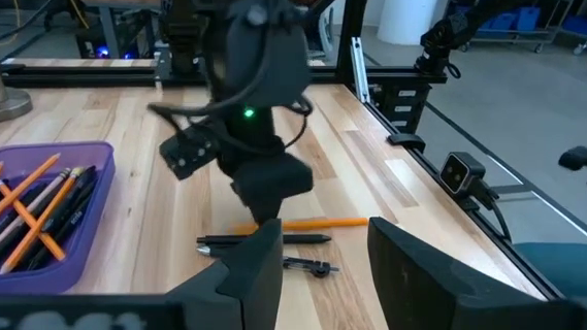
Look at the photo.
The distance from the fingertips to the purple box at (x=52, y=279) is 0.284 m.
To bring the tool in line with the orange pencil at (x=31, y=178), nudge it left.
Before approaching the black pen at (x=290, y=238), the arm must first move 0.020 m left and 0.134 m down.
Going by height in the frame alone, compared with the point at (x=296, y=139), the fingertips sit lower.
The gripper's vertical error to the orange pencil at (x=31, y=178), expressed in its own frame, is 0.077 m down.
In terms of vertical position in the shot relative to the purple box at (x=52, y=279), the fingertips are further up.
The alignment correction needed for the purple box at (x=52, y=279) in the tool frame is 0.218 m left and 0.122 m down.
